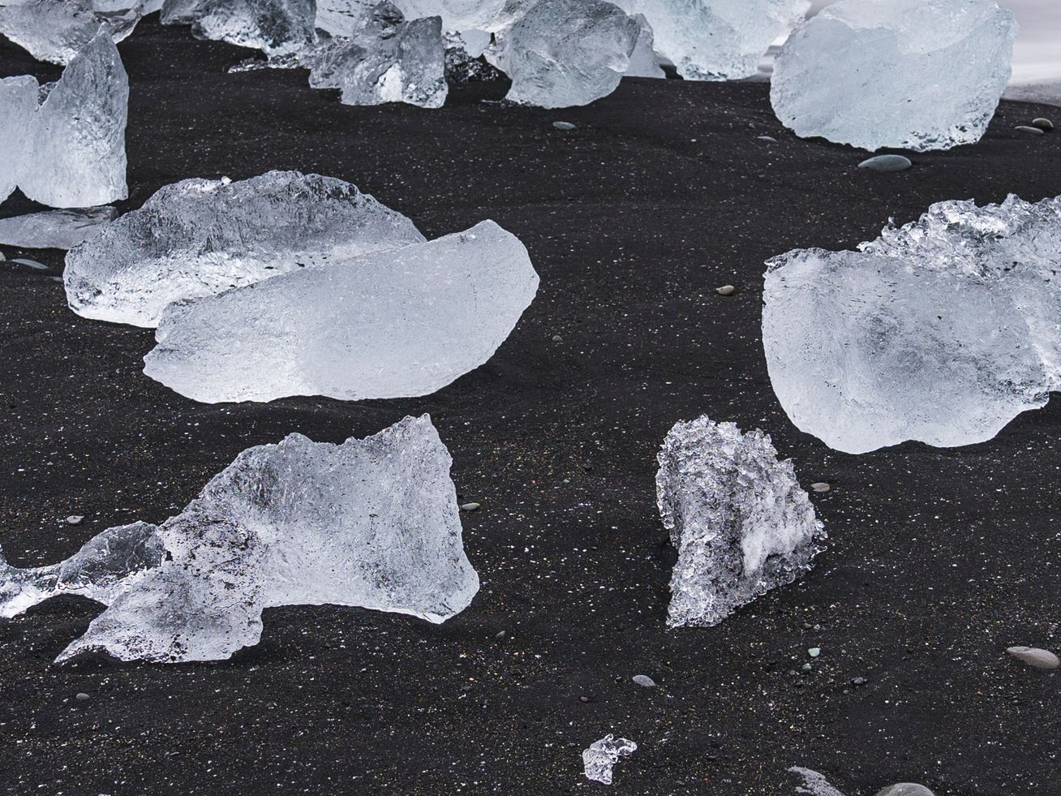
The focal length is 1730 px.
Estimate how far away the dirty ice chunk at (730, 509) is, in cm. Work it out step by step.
Opposite edges: (702, 415), (702, 625)
Actual size ~ 25.8 cm
Size in pixels = 625 - 415 = 210 px
Distance = focal length * actual size / size in pixels = 1730 * 25.8 / 210 = 212.5 cm
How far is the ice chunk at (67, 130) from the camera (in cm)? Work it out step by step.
Opposite edges: (96, 33), (95, 206)
Actual size ~ 33.5 cm
Size in pixels = sqrt((96 - 95)**2 + (206 - 33)**2) = 173 px
Distance = focal length * actual size / size in pixels = 1730 * 33.5 / 173 = 335.0 cm
